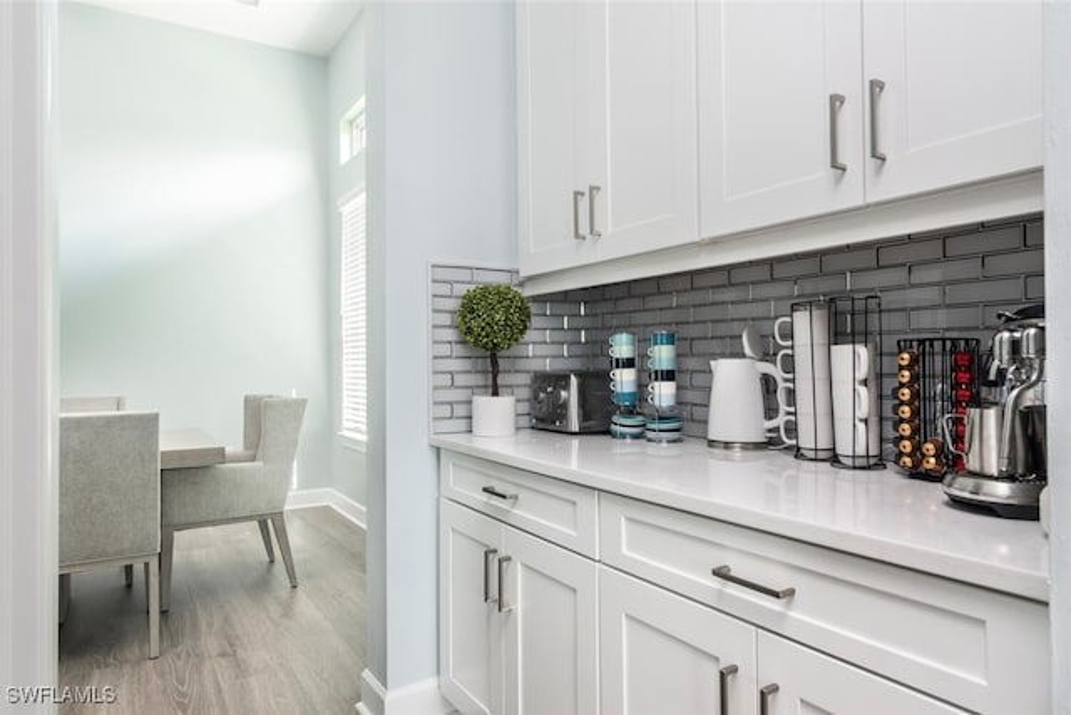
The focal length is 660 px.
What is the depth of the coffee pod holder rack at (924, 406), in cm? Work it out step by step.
Edges: (940, 337), (933, 481)
Physical span ≈ 27.5 cm
Apparent span = sqrt((940 - 933)^2 + (481 - 337)^2) = 144 px
Distance from the camera = focal length * physical span / apparent span = 660 * 27.5 / 144 = 126.0 cm
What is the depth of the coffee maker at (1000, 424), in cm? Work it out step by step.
Edges: (1000, 313), (1000, 516)
Physical span ≈ 28.0 cm
Apparent span = 516 - 313 = 203 px
Distance from the camera = focal length * physical span / apparent span = 660 * 28.0 / 203 = 91.0 cm
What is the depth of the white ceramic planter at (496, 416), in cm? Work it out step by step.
Edges: (471, 416), (516, 416)
Physical span ≈ 13.6 cm
Apparent span = 516 - 471 = 45 px
Distance from the camera = focal length * physical span / apparent span = 660 * 13.6 / 45 = 199.5 cm
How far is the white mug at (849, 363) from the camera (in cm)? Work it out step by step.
Edges: (830, 363), (875, 363)
Physical span ≈ 8.9 cm
Apparent span = 875 - 830 = 45 px
Distance from the camera = focal length * physical span / apparent span = 660 * 8.9 / 45 = 130.5 cm
